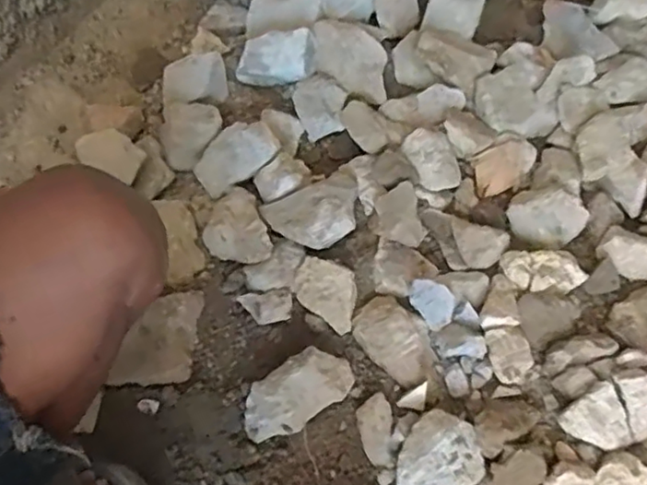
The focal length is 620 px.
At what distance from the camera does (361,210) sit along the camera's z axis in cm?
78.6

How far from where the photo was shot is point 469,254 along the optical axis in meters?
0.721

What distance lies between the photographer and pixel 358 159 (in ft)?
2.710

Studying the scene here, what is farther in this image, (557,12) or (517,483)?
(557,12)

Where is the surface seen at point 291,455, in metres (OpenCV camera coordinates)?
(-0.033, 0.220, 0.638)

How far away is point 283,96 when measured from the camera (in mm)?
937

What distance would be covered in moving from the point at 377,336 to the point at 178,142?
15.44 inches

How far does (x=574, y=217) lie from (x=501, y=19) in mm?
481

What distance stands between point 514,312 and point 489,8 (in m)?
0.636

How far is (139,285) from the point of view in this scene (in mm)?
402

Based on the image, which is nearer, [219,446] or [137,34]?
[219,446]

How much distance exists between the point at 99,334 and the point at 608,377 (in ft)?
1.646

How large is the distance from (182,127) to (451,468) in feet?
1.806

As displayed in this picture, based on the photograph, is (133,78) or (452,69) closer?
(452,69)

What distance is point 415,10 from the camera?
1.008 m

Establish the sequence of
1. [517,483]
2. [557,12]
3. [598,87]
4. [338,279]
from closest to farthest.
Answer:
1. [517,483]
2. [338,279]
3. [598,87]
4. [557,12]

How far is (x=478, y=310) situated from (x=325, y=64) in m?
0.440

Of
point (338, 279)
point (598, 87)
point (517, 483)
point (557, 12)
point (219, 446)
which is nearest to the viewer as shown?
point (517, 483)

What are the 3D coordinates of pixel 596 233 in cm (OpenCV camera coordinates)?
(33.2, -1.1, 75.2)

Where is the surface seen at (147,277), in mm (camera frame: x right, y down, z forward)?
(-116, 23, 407)

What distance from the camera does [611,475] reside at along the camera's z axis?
22.61 inches

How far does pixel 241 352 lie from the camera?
2.302 feet

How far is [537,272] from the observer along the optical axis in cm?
69.8
